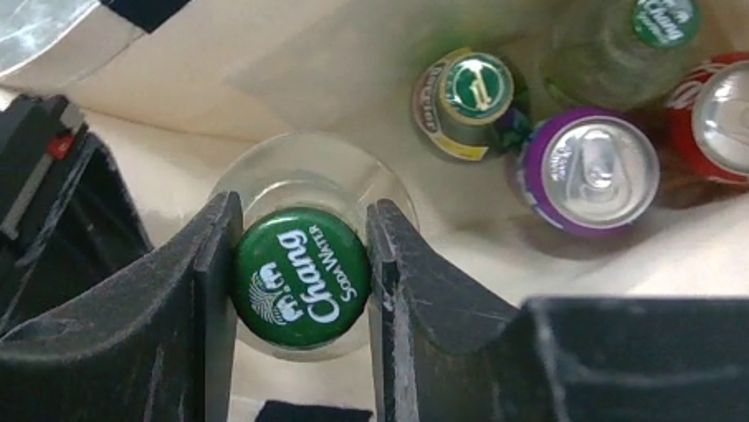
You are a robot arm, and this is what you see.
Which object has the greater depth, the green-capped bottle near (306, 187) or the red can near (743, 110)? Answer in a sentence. Comparing how far the green-capped bottle near (306, 187) and the red can near (743, 110) are from the camera, the farther is the red can.
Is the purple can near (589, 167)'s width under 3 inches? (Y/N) Y
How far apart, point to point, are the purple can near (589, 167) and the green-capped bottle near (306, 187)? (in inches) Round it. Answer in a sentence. The distance of the purple can near (589, 167) from the green-capped bottle near (306, 187) is about 8 inches.
